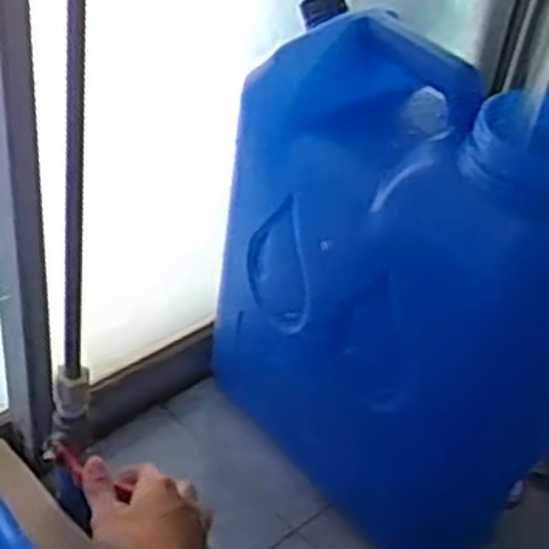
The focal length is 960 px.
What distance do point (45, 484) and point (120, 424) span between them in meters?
0.185

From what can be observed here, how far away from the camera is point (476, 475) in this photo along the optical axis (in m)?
0.942

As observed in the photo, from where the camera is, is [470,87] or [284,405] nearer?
[470,87]

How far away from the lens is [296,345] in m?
0.858

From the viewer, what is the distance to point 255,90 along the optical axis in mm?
803

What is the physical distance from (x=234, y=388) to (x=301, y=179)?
1.006ft

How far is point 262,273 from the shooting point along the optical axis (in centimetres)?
86.5

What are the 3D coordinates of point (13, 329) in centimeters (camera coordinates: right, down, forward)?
(-22.1, 4.7, 80.3)

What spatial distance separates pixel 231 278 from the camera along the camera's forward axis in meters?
0.922

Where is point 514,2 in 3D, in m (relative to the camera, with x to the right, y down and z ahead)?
(0.288, -0.327, 1.177)

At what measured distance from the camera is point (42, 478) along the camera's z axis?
2.830 ft

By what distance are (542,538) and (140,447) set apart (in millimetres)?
433

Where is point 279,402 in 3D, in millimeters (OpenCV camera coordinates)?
(5, 124, 924)

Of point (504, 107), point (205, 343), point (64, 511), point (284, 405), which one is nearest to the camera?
point (504, 107)

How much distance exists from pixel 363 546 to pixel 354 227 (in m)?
0.325

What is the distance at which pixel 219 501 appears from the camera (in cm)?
96.0

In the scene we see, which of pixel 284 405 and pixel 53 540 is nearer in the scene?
pixel 53 540

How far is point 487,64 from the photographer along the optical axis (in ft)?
4.070

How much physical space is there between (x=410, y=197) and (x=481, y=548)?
1.571ft

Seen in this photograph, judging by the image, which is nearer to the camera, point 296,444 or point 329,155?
point 329,155

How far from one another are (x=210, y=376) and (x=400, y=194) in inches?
16.20

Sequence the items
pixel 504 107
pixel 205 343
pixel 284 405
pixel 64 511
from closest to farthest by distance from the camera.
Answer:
pixel 504 107 → pixel 64 511 → pixel 284 405 → pixel 205 343

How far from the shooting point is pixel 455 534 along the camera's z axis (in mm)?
963
